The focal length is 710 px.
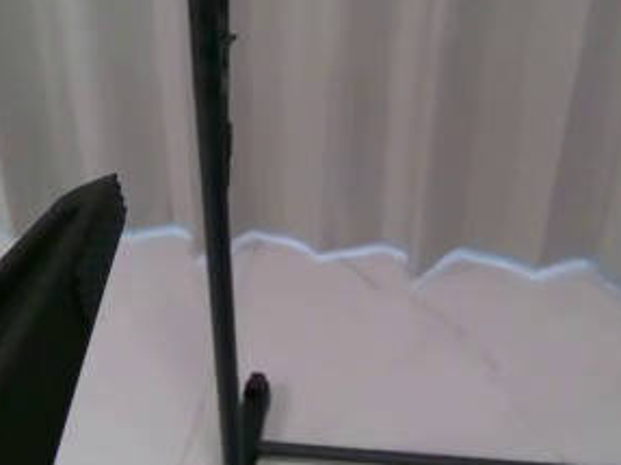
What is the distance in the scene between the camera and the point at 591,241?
1.330 metres

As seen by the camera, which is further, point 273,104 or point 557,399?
point 273,104

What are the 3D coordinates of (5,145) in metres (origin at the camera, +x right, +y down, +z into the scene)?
(-0.559, -0.160, 1.308)

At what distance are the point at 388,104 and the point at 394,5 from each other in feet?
0.572

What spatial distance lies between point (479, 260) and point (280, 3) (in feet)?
2.013

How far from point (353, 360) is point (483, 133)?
0.463m

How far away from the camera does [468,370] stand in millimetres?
1126

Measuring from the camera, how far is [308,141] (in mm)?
1278

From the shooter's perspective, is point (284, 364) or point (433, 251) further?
point (433, 251)

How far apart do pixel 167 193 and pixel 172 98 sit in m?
0.212

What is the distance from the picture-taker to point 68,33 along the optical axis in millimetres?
1216

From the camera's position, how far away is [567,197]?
127.0 centimetres

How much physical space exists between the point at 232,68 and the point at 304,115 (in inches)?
5.89

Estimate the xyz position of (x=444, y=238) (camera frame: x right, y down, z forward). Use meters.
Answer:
(0.258, 0.012, 1.335)

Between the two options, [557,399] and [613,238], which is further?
[613,238]

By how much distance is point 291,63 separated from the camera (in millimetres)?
1216

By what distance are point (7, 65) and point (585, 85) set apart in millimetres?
995

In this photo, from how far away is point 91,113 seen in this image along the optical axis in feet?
4.231

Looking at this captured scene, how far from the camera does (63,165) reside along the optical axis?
1369mm

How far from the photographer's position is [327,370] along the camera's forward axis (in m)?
1.120

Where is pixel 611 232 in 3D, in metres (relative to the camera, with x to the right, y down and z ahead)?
(0.567, 0.000, 1.300)
